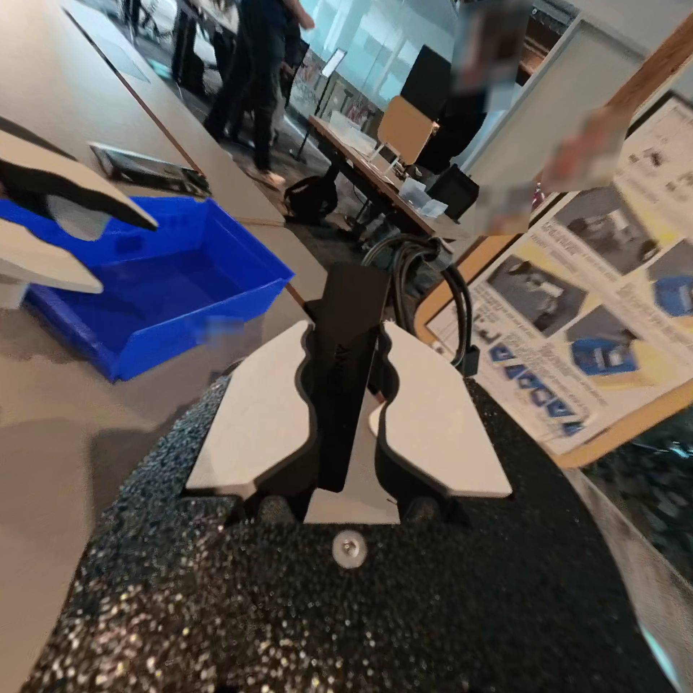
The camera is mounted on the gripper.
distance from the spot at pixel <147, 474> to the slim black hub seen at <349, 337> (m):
0.094
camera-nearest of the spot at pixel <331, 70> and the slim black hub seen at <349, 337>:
slim black hub seen at <349, 337>
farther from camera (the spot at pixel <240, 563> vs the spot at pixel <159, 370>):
spot at pixel <159, 370>
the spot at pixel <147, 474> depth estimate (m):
0.065
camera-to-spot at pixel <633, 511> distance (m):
2.359
